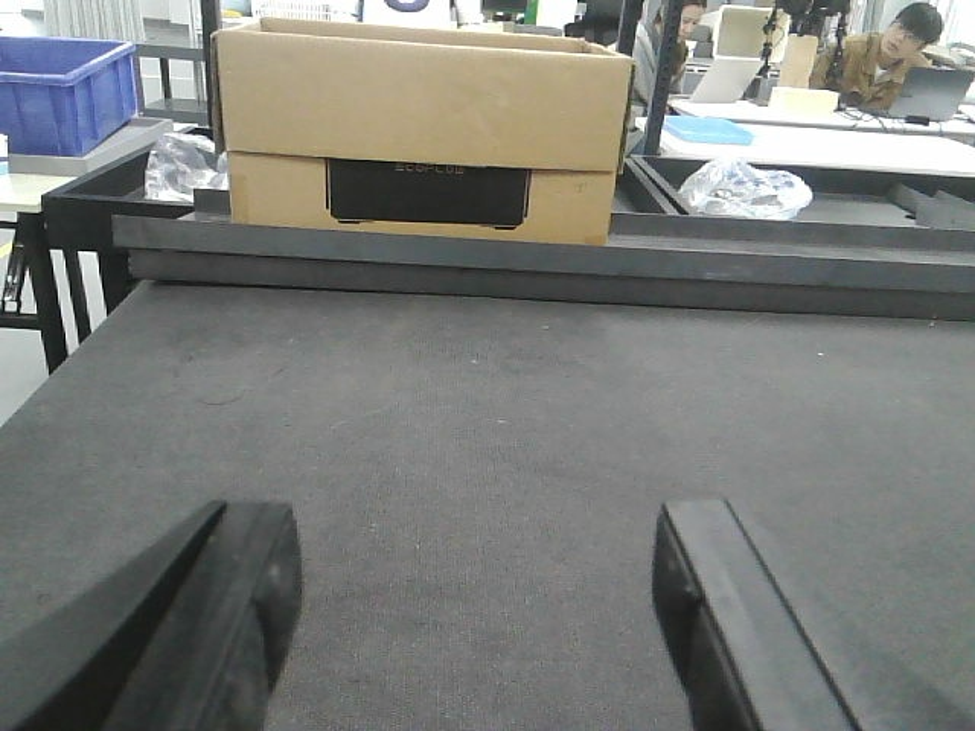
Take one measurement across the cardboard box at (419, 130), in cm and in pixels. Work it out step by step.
Physical span: about 45.6 cm
Edges: (222, 118), (622, 144)
Span in pixels = sqrt((622 - 222)^2 + (144 - 118)^2) = 401 px
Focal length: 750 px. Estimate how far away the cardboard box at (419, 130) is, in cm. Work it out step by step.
Depth = focal length * physical span / span in pixels = 750 * 45.6 / 401 = 85.3 cm
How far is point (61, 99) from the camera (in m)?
1.370
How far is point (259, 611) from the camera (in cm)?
8.9
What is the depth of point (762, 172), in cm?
169.0
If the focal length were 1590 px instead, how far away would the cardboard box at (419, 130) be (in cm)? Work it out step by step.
Depth = focal length * physical span / span in pixels = 1590 * 45.6 / 401 = 180.8 cm
